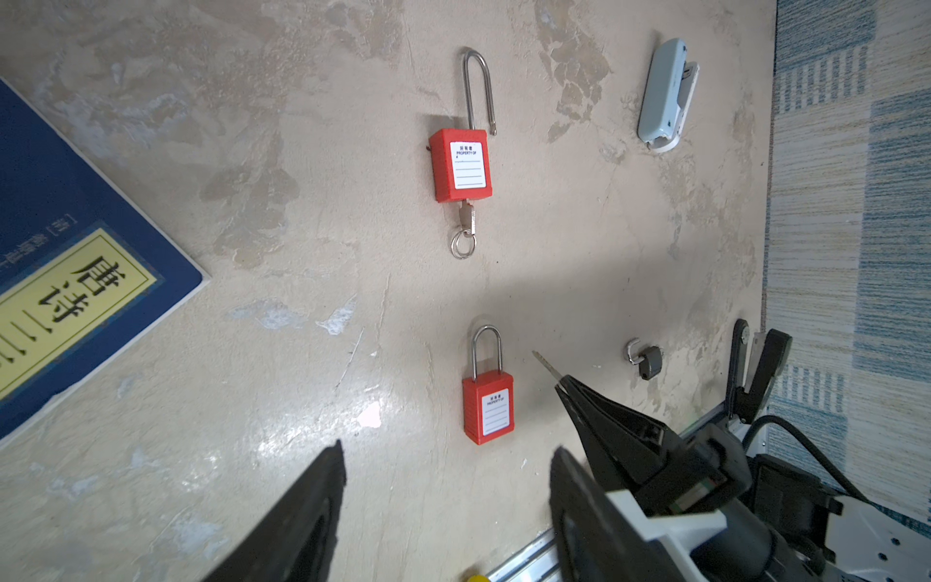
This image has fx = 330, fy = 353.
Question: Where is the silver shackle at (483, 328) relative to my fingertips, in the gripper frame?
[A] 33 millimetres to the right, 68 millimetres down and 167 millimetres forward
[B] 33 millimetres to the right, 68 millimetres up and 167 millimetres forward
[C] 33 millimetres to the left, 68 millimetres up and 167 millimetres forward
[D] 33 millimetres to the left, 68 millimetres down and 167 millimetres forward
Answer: [A] 33 millimetres to the right, 68 millimetres down and 167 millimetres forward

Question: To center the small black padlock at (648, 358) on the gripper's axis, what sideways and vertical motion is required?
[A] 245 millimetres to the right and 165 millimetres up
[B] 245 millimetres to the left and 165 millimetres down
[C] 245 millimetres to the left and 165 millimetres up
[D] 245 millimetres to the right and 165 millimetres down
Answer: [D] 245 millimetres to the right and 165 millimetres down

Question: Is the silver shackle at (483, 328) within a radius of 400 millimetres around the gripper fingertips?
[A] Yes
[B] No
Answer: [A] Yes

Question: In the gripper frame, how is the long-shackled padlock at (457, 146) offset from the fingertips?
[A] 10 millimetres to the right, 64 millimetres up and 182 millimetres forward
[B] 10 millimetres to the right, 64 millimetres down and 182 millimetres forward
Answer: [A] 10 millimetres to the right, 64 millimetres up and 182 millimetres forward

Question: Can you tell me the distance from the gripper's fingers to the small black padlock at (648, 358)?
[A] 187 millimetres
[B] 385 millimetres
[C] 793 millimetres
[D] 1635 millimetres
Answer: [B] 385 millimetres

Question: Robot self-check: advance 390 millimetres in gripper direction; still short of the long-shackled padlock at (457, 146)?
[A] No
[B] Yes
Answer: [A] No

